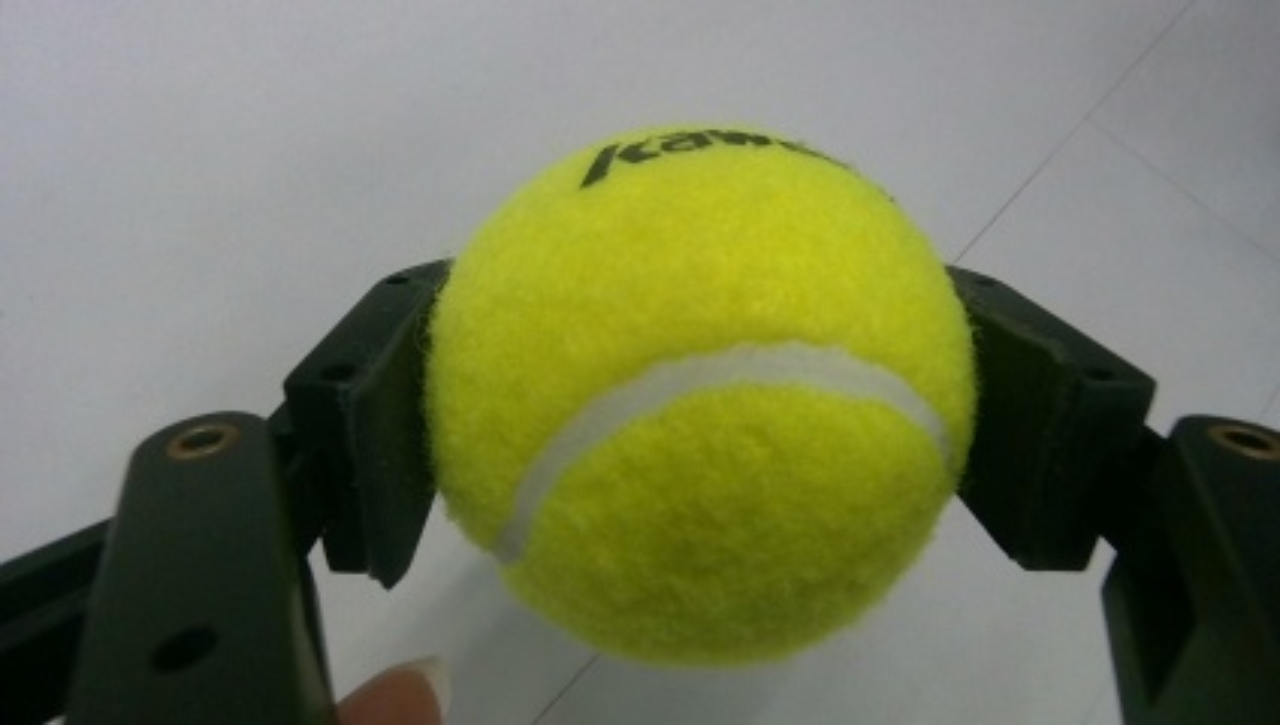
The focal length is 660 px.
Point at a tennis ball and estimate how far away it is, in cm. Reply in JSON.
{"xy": [698, 360], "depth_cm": 6.6}
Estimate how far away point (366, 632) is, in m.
0.14
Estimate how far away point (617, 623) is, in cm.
7.7
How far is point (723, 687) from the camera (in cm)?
14.0
